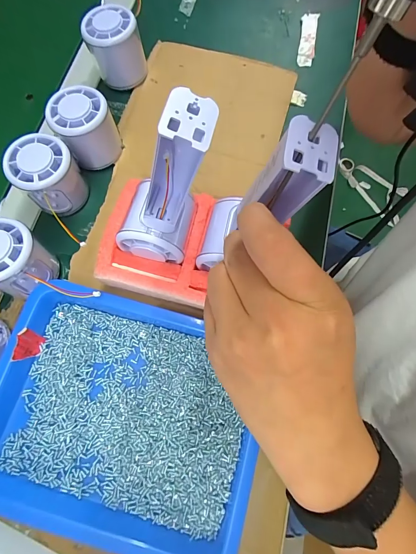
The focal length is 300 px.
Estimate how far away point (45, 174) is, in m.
0.261
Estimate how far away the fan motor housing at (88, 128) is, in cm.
30.3
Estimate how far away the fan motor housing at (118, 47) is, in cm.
33.7
